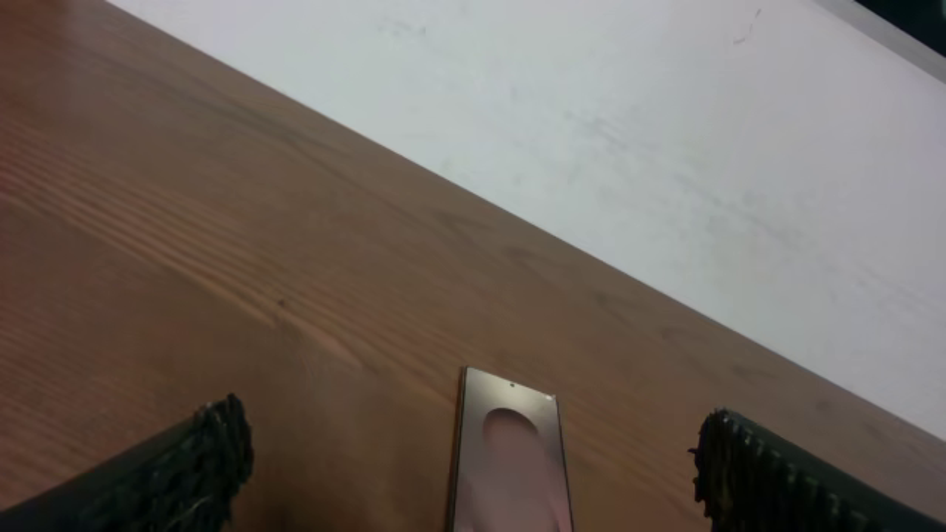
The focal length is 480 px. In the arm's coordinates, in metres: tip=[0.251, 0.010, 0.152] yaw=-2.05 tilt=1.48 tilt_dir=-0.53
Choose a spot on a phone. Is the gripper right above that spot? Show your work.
Phone: at (510, 497)
Going straight down, the gripper lands: below the image
Offset right in the image ≈ 0.103 m
Offset up in the image ≈ 0.105 m
Image right, in the arm's axes = (cos(yaw), sin(yaw)) = (cos(-2.05), sin(-2.05)) = (-0.461, -0.887)
Image up, in the arm's axes = (-sin(yaw), cos(yaw)) = (0.887, -0.461)
Move = offset right × image right + offset up × image up = 0.103 × (-0.461, -0.887) + 0.105 × (0.887, -0.461) = (0.046, -0.140) m
Target = tip + move = (0.251, 0.010) + (0.046, -0.140) = (0.297, -0.130) m
Distance to move = √(0.046² + (-0.140)²) = 0.147 m
Lined up (within 0.02 m)? 0.147 ≥ 0.02, so no
